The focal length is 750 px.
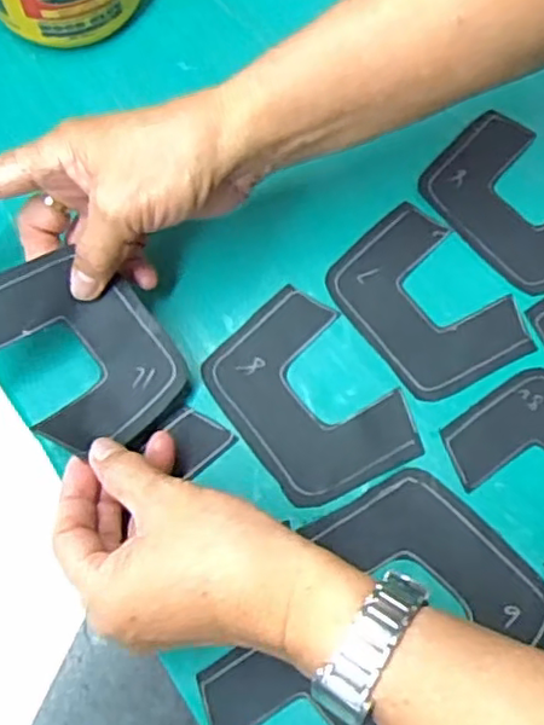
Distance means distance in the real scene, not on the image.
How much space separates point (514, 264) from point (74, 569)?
0.276 m

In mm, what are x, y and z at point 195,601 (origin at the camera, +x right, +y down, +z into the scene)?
(-29, 89, 278)

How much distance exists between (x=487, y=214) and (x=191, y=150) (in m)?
0.188

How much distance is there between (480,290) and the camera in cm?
40.5

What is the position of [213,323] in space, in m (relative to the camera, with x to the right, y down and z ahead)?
(-0.031, -0.021, 0.394)

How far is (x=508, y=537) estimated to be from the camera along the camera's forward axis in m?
0.362

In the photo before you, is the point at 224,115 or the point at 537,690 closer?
the point at 537,690

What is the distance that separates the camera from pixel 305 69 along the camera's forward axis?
0.315 metres

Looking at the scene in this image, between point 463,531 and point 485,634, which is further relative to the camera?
point 463,531

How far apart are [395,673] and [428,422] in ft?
0.497

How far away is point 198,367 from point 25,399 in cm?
9.0

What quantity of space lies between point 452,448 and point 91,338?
0.615 ft

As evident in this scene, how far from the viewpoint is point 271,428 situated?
1.238 ft

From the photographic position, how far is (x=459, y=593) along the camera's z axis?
350 millimetres

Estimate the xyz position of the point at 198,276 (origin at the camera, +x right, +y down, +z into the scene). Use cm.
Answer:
(-4.0, -4.7, 40.3)

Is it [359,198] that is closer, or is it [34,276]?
[34,276]

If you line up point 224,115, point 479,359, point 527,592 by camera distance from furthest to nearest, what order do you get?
point 479,359 → point 527,592 → point 224,115

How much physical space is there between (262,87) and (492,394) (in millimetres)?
190

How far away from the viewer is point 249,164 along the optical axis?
331mm

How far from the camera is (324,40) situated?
1.033 ft

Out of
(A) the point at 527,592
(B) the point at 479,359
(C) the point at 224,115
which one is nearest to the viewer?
(C) the point at 224,115

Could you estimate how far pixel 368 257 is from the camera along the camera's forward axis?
0.408 m

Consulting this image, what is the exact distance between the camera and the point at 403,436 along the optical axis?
37.6cm
